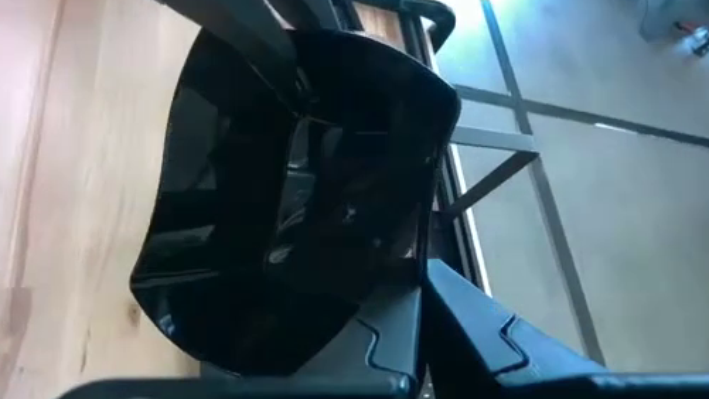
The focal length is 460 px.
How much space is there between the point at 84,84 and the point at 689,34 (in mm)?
3889

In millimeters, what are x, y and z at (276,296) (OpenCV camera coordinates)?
(-24, 31, 148)

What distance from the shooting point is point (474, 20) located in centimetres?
219.9

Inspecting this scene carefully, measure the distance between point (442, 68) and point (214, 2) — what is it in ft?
6.32

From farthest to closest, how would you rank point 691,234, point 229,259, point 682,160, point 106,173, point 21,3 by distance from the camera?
point 682,160 → point 691,234 → point 21,3 → point 106,173 → point 229,259

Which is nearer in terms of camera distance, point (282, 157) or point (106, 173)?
point (282, 157)

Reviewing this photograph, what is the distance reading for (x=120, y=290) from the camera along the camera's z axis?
0.34 metres

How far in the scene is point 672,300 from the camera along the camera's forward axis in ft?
6.04

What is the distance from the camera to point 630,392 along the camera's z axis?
0.03 metres

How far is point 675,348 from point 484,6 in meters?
1.78

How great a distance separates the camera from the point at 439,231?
458 millimetres

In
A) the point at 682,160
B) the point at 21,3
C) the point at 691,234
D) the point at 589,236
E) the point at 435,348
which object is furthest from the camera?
the point at 682,160

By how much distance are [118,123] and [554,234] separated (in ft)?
5.49

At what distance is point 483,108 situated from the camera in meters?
1.92

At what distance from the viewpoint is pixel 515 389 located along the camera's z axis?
5.3 centimetres

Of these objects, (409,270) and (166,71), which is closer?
(409,270)

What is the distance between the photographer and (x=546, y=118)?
2067 millimetres

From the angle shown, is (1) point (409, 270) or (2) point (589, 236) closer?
(1) point (409, 270)

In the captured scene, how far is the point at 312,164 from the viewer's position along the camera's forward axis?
0.14 m

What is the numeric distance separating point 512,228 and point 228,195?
5.410 feet

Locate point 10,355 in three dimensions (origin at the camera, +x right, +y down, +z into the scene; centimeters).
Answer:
(-21.4, 9.8, 29.9)

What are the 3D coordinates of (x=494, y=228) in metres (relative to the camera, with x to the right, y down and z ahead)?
(0.506, 0.104, 1.632)

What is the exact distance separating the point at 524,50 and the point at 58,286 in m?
2.34
